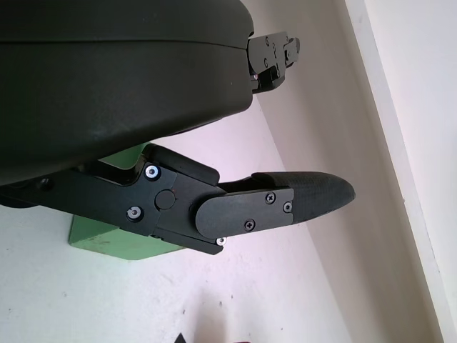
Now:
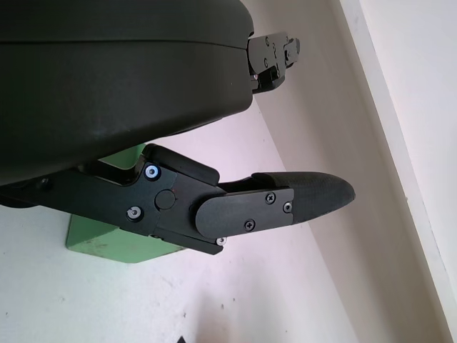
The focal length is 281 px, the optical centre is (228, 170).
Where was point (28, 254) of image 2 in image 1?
[31, 249]
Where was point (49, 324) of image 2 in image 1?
[51, 319]
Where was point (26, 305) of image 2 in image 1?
[28, 301]
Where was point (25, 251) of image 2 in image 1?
[28, 247]
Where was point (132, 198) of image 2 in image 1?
on the gripper
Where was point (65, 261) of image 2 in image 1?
[67, 257]
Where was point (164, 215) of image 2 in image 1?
on the gripper
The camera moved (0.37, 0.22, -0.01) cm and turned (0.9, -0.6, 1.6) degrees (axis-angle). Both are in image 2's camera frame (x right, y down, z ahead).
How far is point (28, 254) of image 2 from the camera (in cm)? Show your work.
In image 1: (31, 249)
Lens distortion: small
With the camera's turn undone = (31, 249) rotated by (-0.9, 0.6, -1.6) degrees = (37, 259)
Parallax in x = 37 - 28 = 9 px, too small to triangulate
Estimated depth ~ 11.7 cm
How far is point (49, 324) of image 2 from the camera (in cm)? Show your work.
In image 1: (51, 319)
Lens distortion: small
With the camera's turn undone = (51, 319) rotated by (-0.9, 0.6, -1.6) degrees = (58, 329)
Parallax in x = 58 - 49 = 9 px, too small to triangulate
Estimated depth ~ 11.7 cm
